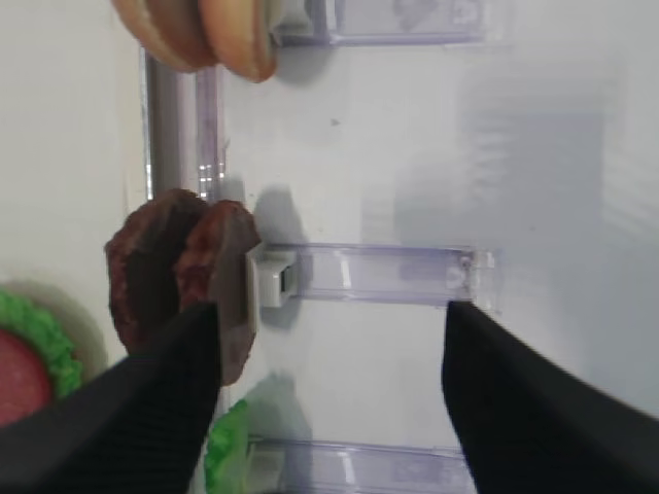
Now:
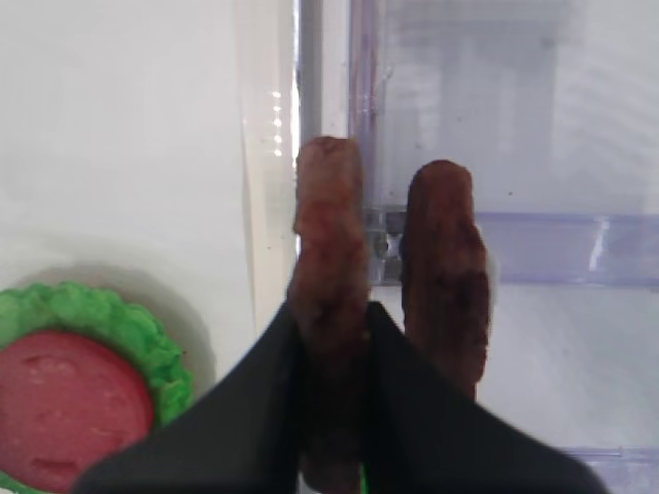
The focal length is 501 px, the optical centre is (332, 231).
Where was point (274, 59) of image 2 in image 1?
[146, 134]
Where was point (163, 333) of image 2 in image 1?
[58, 330]
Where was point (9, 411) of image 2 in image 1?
out of view
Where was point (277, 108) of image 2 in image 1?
[148, 170]
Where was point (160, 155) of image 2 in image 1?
[70, 202]
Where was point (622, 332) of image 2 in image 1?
[420, 345]
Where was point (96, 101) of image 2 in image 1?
[29, 164]
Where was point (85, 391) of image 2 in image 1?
[1, 372]
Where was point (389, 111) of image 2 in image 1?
[228, 170]
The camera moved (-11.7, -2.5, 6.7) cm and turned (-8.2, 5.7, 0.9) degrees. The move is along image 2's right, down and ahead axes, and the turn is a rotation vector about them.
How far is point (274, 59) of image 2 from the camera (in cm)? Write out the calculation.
In image 1: (146, 134)
Lens distortion: small
With the camera's turn undone = (146, 134) rotated by (8.2, -5.7, -0.9) degrees = (76, 54)
Disparity in x = 76 - 274 = -198 px
Pixels from centre = 76 - 332 = -256 px
Depth = (focal length * move right - pixels from centre * move ahead) / disparity = (501 * (-11.7) - (-256) * 6.7) / (-198) = (-5861.7 - (-1715.2)) / (-198) = -4146.5 / (-198) = 20.9 cm
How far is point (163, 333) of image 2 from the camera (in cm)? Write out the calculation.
In image 1: (58, 330)
Lens distortion: small
With the camera's turn undone = (58, 330) rotated by (8.2, -5.7, -0.9) degrees = (-3, 266)
Disparity in x = -3 - 163 = -166 px
Pixels from centre = -3 - 332 = -335 px
Depth = (focal length * move right - pixels from centre * move ahead) / disparity = (501 * (-11.7) - (-335) * 6.7) / (-166) = (-5861.7 - (-2244.5)) / (-166) = -3617.2 / (-166) = 21.8 cm
